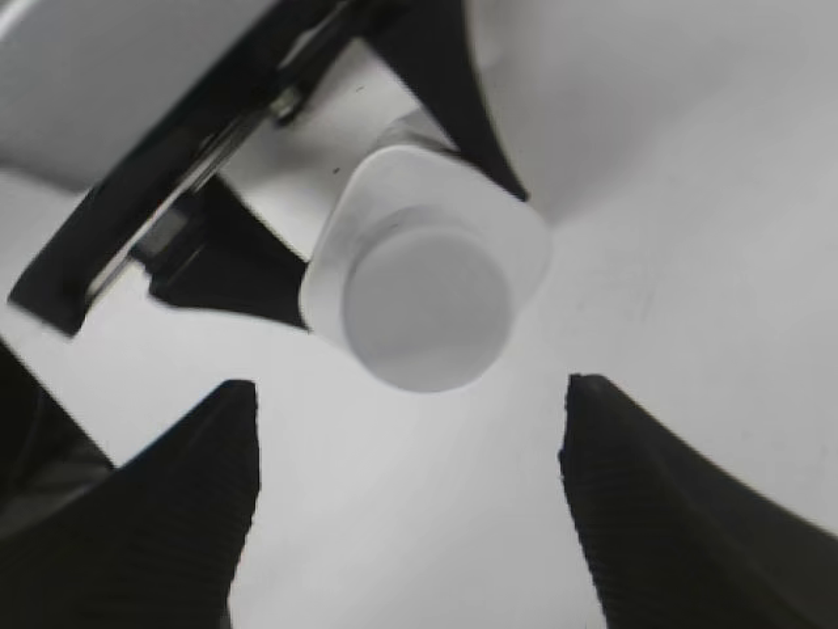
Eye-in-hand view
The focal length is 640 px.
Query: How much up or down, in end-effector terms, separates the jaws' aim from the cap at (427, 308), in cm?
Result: 1 centimeter up
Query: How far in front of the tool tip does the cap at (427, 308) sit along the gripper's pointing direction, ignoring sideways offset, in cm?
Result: 3 centimeters
